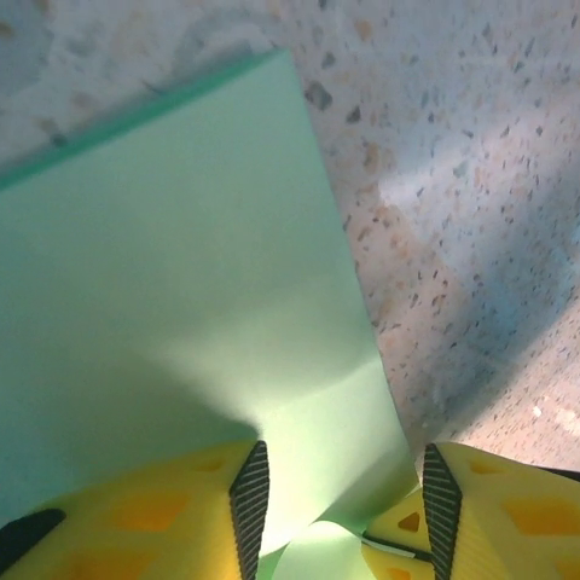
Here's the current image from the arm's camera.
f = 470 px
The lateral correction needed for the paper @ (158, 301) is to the left.
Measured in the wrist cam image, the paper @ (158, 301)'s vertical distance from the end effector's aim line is 4.0 cm up.
